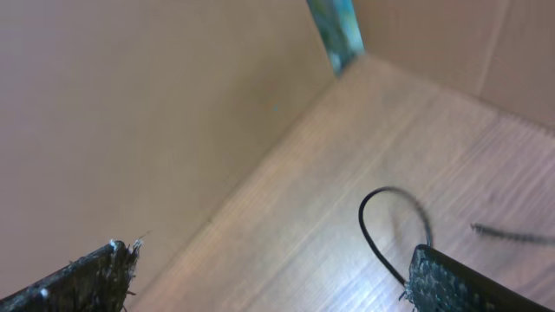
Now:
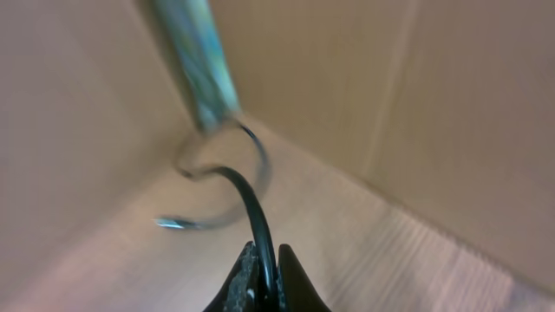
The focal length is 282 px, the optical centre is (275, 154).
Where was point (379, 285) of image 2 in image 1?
[486, 171]
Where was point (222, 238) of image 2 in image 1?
[363, 147]
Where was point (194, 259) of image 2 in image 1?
[346, 161]
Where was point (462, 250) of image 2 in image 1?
out of view
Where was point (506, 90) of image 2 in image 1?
out of view
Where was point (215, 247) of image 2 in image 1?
[359, 153]
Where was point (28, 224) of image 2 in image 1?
[249, 143]
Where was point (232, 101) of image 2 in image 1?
[358, 47]
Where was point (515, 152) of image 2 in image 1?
out of view
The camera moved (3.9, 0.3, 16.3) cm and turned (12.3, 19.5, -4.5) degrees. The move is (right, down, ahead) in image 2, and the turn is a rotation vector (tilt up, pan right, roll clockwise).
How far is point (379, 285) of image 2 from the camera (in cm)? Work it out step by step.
Same point in image 1: (486, 171)
Lens distortion: small
With the camera's turn undone = (486, 171) rotated by (-12.3, -19.5, 4.5) degrees = (364, 237)
Shift in y = 237 - 285 = -48 px
Pixels from centre = 237 - 154 = 83 px
Depth = (focal length * move down - pixels from centre * move ahead) / shift = (282 * 0.3 - 83 * 16.3) / (-48) = (84.6 - 1352.9) / (-48) = -1268.3 / (-48) = 26.4 cm
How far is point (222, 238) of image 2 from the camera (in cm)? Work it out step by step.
Same point in image 1: (363, 147)
Lens distortion: small
With the camera's turn undone = (363, 147) rotated by (-12.3, -19.5, 4.5) degrees = (263, 211)
Shift in x = 263 - 222 = 41 px
Pixels from centre = 263 - 275 = -12 px
Depth = (focal length * move right - pixels from centre * move ahead) / shift = (282 * 3.9 - (-12) * 16.3) / 41 = (1099.8 - (-195.6)) / 41 = 1295.4 / 41 = 31.6 cm
